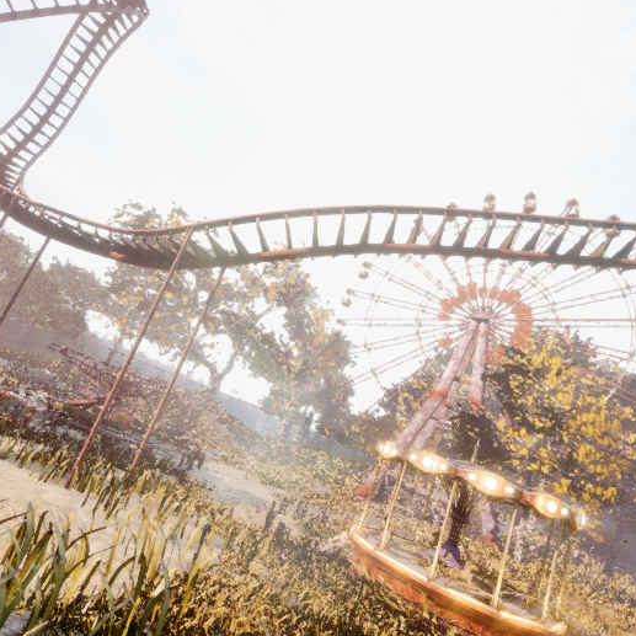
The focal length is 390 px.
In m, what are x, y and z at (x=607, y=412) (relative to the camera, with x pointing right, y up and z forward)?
(22.52, -7.50, 31.09)

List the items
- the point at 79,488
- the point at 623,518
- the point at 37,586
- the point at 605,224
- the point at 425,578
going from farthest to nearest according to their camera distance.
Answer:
the point at 623,518 → the point at 605,224 → the point at 425,578 → the point at 79,488 → the point at 37,586

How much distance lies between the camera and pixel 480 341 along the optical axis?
170ft

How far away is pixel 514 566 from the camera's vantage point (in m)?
30.7

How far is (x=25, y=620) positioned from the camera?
154 inches

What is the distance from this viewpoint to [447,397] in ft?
166

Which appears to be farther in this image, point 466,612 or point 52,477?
point 52,477

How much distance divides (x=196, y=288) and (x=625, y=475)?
64.8 m

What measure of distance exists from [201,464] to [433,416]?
38788 mm

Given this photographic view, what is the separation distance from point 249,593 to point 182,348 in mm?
59457

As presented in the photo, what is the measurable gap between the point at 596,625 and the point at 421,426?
25.7 meters

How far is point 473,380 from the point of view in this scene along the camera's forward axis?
4956 centimetres

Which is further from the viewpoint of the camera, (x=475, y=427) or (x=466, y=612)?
(x=475, y=427)

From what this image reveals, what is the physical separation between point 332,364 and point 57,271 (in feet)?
176

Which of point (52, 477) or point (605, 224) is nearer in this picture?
point (52, 477)

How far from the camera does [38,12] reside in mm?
17153

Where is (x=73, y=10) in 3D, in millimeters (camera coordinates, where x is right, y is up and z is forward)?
(-10845, 13515, 17934)

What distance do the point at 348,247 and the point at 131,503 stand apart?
35.7 feet

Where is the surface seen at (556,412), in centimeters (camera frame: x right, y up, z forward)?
(1844, -744, 3072)

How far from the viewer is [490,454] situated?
31.9m

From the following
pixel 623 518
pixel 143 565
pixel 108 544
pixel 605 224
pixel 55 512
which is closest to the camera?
pixel 143 565

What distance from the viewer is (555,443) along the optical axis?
116 ft

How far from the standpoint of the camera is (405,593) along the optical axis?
1246cm
